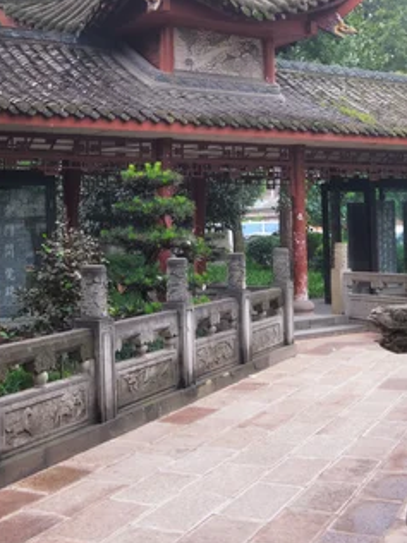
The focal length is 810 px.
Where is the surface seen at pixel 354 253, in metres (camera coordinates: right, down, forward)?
(2.75, -0.34, 14.90)

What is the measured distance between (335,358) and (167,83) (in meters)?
4.46

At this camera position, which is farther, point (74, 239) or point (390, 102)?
point (390, 102)

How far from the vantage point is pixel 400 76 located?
52.5 ft

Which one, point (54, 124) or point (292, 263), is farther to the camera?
point (292, 263)

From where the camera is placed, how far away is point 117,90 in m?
10.2

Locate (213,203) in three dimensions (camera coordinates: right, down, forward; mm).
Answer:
(203, -1358, 16090)

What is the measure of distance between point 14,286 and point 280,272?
3.33 meters

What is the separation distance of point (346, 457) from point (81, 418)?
6.14ft

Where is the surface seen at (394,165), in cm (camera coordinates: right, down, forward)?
(317, -177, 1355)

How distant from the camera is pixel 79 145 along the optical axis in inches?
397

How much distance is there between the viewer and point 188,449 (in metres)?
5.78

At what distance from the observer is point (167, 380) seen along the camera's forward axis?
7.11m

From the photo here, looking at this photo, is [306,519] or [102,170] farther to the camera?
[102,170]

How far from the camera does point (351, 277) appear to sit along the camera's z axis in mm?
12316

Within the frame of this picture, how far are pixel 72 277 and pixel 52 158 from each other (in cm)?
315

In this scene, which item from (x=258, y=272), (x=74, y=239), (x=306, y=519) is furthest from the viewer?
(x=258, y=272)

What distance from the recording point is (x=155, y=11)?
1092 cm

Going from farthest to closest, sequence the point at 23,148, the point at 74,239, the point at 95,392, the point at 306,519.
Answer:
the point at 23,148, the point at 74,239, the point at 95,392, the point at 306,519

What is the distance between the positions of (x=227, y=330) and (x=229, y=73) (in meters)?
5.25

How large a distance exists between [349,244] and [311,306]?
3.37 meters

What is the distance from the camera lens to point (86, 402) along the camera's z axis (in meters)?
5.96

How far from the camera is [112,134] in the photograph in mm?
9609
